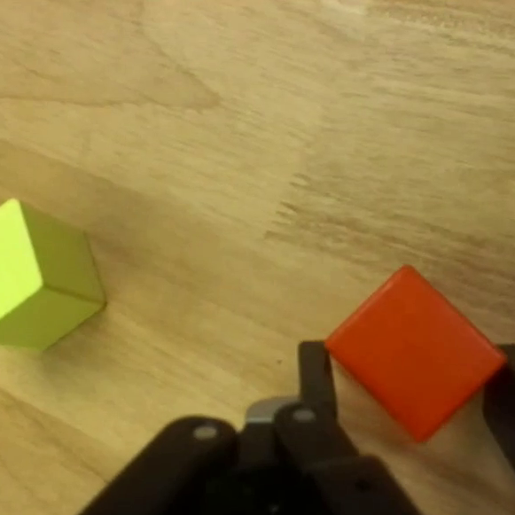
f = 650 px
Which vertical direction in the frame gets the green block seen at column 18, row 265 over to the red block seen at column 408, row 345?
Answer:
down
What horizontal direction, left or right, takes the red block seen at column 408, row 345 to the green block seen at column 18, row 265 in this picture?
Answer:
left
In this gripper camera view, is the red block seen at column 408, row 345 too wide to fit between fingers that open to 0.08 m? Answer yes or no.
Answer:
no
